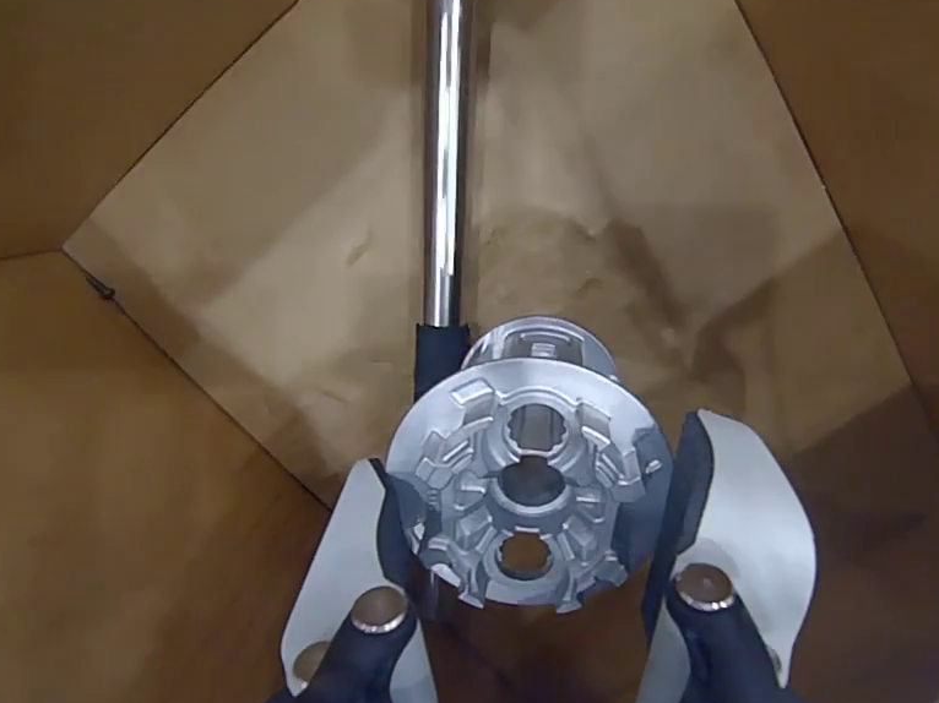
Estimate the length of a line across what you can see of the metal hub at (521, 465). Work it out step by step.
Real size ≈ 5.2 cm
Opposite edges: (458, 372), (602, 586)
Size in pixels = √((602 − 458)² + (586 − 372)²) = 258 px
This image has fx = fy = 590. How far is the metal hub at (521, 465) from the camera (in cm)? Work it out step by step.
Depth = focal length × real size / size in pixels = 590 × 5.2 / 258 = 11.9 cm
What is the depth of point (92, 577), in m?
0.138
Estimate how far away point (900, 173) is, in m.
0.147
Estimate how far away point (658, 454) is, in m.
0.115
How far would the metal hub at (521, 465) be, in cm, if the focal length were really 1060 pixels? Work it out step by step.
Depth = focal length × real size / size in pixels = 1060 × 5.2 / 258 = 21.4 cm
